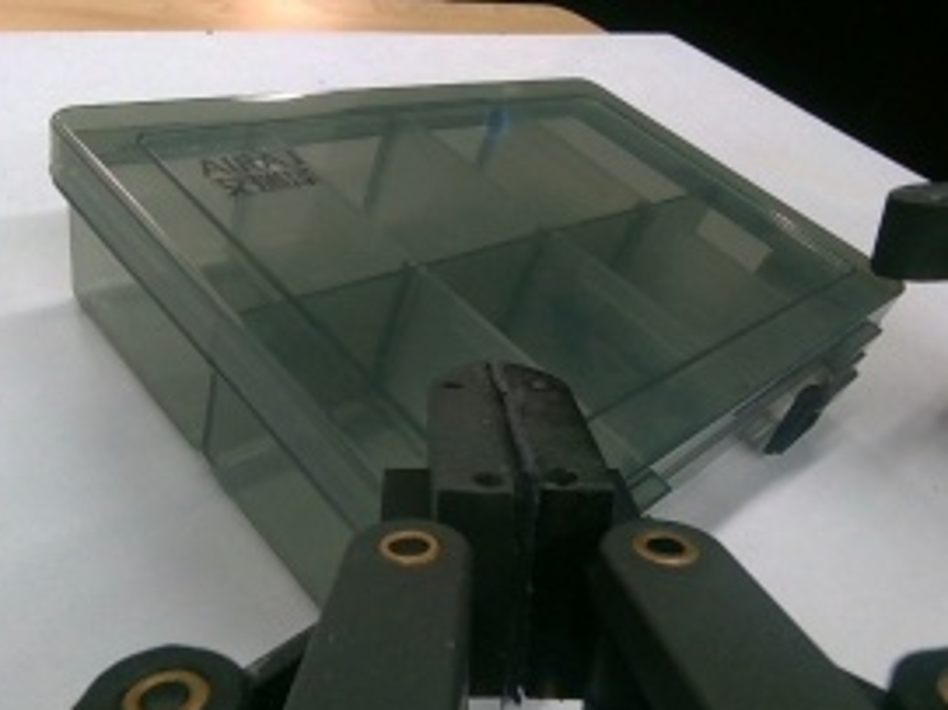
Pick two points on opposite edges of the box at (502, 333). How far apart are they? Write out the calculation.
Real span ≈ 19.9 cm
Edges: (124, 356), (882, 311)
Span in the image = √((882 − 124)² + (356 − 311)²) = 759 px
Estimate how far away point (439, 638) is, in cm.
6.0
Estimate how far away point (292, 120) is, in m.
0.196
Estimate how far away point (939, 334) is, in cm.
32.3
